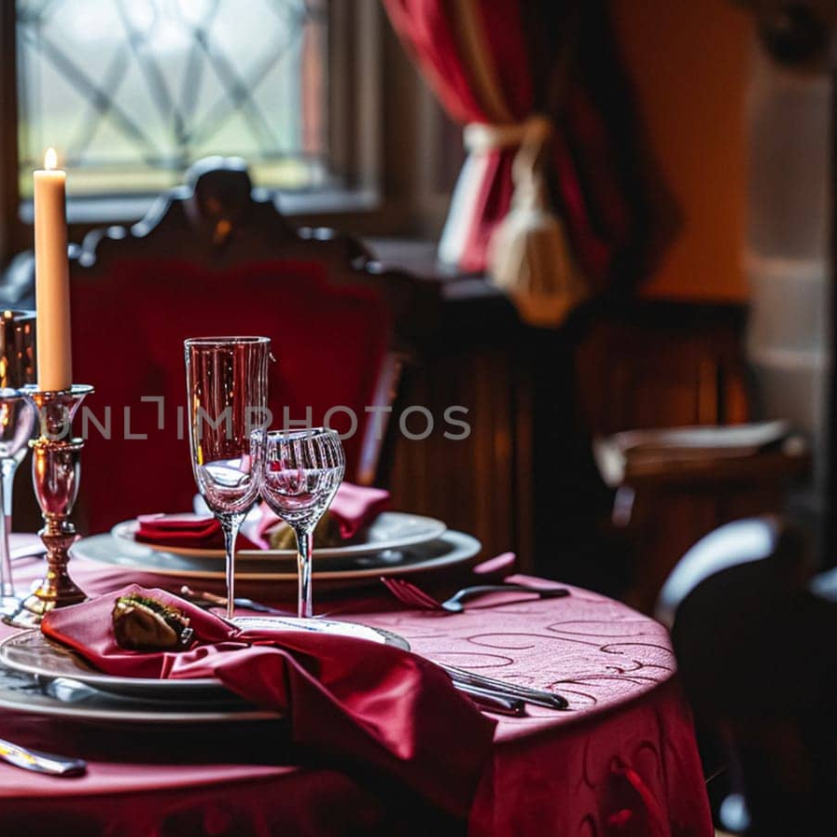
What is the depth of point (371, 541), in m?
2.573
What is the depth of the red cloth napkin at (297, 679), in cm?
205.0
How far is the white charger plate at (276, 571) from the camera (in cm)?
250.8
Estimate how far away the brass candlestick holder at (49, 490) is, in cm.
236.7
